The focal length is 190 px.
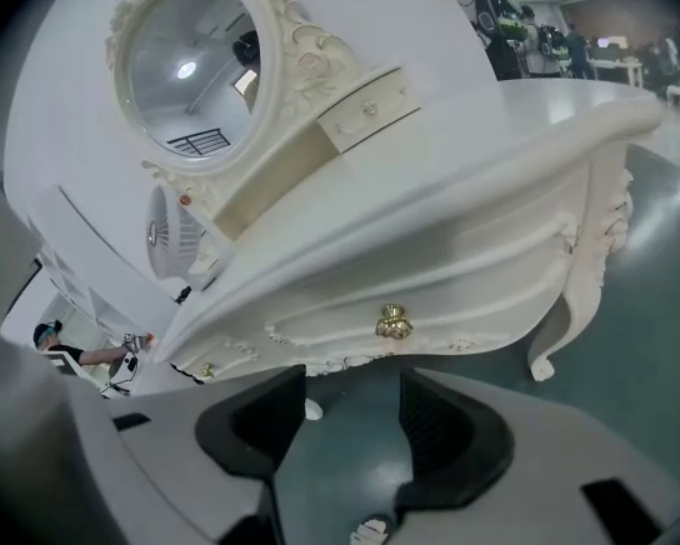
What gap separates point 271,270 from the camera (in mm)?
129

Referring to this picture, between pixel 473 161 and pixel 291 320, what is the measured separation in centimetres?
20.3

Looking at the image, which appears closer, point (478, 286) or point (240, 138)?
point (478, 286)

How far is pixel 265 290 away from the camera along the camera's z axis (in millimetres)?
138

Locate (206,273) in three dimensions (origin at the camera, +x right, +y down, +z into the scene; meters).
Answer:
(-0.209, -0.001, 0.268)

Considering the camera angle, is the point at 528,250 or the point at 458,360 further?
the point at 458,360

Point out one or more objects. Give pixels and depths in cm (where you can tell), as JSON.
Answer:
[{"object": "curved table leg", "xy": [561, 338]}, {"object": "gold knob", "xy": [394, 323], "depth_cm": 14.2}]

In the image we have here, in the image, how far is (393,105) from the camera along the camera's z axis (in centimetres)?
25.0

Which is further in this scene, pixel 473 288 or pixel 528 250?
pixel 473 288

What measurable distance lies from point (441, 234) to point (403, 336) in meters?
0.089

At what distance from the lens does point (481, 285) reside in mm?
116

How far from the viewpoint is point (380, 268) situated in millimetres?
117

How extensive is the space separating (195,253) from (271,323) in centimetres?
16.1

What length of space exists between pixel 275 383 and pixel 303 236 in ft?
0.324

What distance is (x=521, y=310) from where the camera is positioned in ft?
0.464

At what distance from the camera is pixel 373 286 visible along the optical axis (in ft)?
0.441

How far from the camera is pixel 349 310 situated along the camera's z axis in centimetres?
16.9

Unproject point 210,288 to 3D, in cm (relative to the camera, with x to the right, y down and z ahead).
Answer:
(-20.3, 2.3, 26.9)
